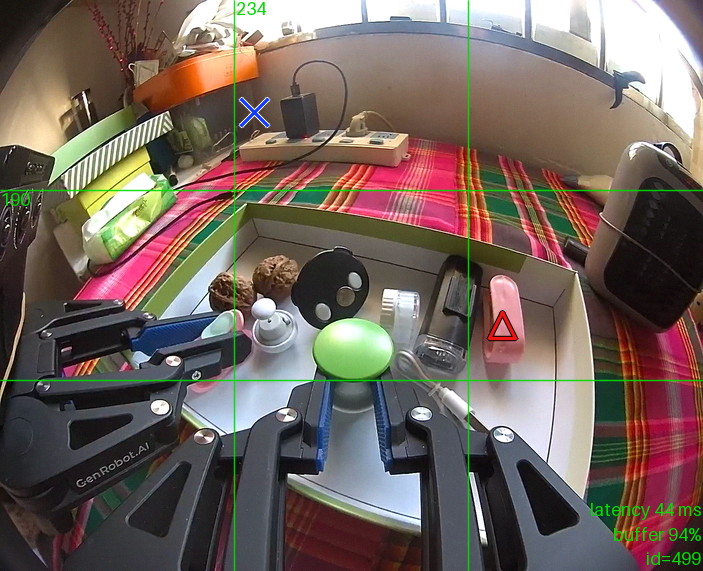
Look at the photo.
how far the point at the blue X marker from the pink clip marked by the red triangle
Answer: about 23.4 inches
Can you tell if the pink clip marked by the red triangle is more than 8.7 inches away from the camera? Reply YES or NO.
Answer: NO
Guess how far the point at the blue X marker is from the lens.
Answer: about 17.9 inches
